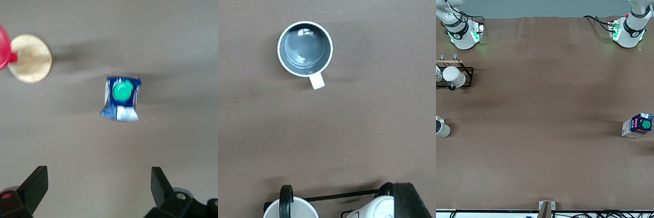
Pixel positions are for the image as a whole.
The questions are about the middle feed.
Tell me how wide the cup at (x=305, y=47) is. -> The real-world width of the cup at (x=305, y=47) is close to 9.1 cm.
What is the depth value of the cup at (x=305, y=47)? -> The distance from the camera to the cup at (x=305, y=47) is 61.6 cm.
